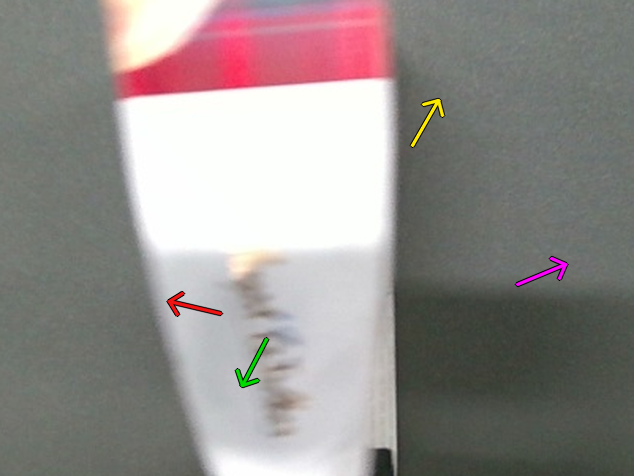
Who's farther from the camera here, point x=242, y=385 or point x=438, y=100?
Point x=438, y=100 is farther.

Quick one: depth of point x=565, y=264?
About 16.6 centimetres from the camera.

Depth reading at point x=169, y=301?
It's about 10.3 centimetres away.

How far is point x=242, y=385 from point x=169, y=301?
Straight line: 1.9 centimetres.

